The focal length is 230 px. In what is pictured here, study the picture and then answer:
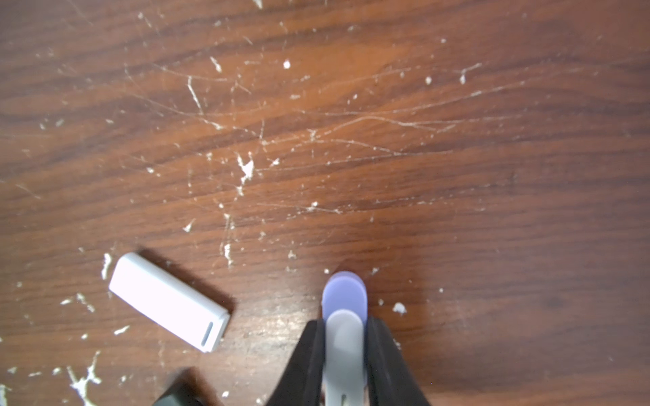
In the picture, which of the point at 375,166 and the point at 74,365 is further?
the point at 74,365

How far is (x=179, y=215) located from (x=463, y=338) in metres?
0.14

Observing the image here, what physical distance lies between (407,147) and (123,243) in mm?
148

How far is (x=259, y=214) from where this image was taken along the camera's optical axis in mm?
107

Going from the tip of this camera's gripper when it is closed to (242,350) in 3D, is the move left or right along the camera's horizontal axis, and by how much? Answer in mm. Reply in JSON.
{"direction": "left", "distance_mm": 49}

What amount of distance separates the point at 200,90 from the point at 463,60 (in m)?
0.12

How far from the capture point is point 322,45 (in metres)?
0.10

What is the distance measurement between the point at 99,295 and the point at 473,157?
195 millimetres

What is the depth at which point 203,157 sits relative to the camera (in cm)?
11.0

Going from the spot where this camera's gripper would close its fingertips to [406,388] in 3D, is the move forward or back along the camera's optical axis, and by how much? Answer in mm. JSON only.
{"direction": "back", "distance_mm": 35}

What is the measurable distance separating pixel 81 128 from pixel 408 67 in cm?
16.5

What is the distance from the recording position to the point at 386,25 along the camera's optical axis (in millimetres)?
96

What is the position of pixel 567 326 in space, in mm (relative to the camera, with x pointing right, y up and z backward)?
(95, -46, -92)

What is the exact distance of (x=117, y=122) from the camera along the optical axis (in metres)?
0.12

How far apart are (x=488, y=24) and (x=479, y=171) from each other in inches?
2.15

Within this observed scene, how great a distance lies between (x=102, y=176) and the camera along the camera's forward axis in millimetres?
118

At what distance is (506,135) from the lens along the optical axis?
9.2 centimetres

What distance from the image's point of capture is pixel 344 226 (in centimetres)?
10.2

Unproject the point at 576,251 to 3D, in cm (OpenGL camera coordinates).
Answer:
(9.7, -1.8, -9.0)

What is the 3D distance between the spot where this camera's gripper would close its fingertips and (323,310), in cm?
1.3

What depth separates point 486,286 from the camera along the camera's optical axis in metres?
0.10

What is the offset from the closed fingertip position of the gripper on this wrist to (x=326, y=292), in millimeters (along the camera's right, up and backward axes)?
(-7, 16, -3)

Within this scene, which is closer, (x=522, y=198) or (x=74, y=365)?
(x=522, y=198)

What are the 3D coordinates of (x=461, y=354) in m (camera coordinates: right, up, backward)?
(0.056, -0.060, -0.098)
